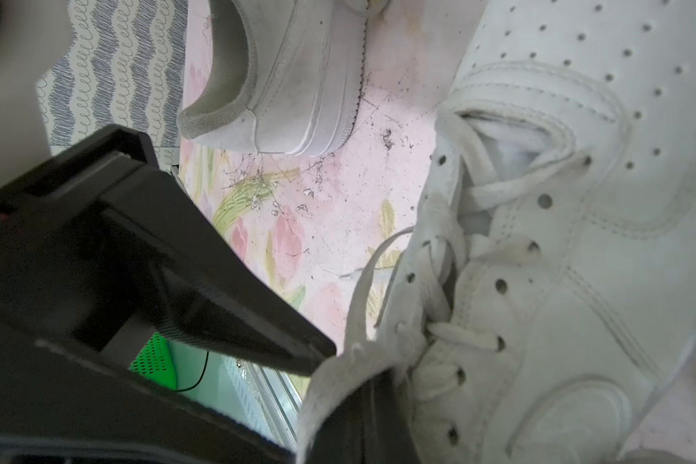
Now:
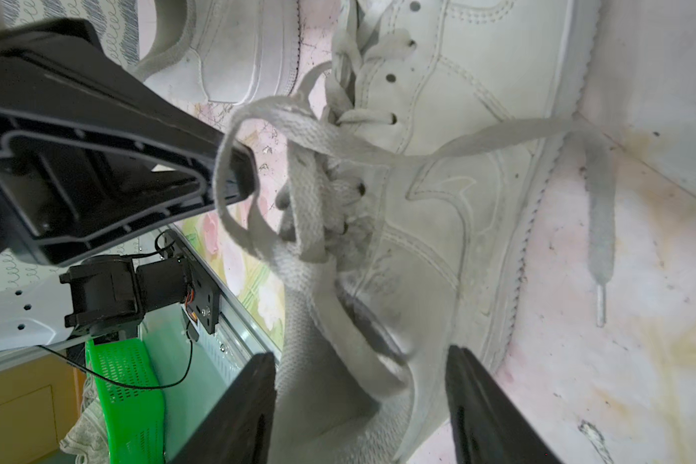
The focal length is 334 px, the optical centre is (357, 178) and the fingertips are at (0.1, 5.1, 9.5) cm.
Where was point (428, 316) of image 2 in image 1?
out of view
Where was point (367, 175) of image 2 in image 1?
[461, 417]
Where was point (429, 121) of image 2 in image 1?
[543, 347]
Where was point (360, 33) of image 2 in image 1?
[463, 206]
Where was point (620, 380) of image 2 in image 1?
out of view
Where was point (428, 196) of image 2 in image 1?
[533, 451]
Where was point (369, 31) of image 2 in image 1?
[476, 208]
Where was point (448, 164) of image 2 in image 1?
[563, 411]
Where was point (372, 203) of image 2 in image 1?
[464, 458]
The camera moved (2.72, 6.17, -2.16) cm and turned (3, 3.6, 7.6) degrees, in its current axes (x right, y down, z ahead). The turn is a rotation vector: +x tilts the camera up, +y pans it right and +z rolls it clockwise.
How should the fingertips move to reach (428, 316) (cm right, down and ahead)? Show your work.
Match in image 1: out of view, so can't triangulate
Depth by eye ~ 11.3 cm
Right of the camera ~ 2.4 cm
Down from the camera ~ 4.4 cm
From the fingertips = (right, down, depth) - fingertips = (2.4, 4.4, 11.3) - (0.1, 5.1, 9.5) = (2.3, -0.7, 1.8) cm
Between the fingers? no
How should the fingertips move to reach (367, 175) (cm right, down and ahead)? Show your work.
Match in image 1: (461, 417)
Lens distortion: small
Without the rotation = (461, 417) rotated by (-3, -3.6, -7.6) degrees = (474, 424)
Disparity in y = 424 - 175 = 249 px
Pixels from centre = 424 - 178 = 246 px
Depth = (focal length * move down - pixels from centre * move ahead) / disparity = (334 * 6.17 - 246 * (-2.16)) / 249 = (2060.78 - (-531.36)) / 249 = 2592.14 / 249 = 10.4 cm
Right of the camera = (x - centre x) * depth / focal length = (367 - 357) * 10.4 / 334 = 0.3 cm
Down from the camera = (y - centre y) * depth / focal length = (175 - 178) * 10.4 / 334 = -0.1 cm
From the fingertips = (right, down, depth) - fingertips = (0.3, -0.1, 10.4) - (0.1, 5.1, 9.5) = (0.2, -5.2, 0.9) cm
Between the fingers? no
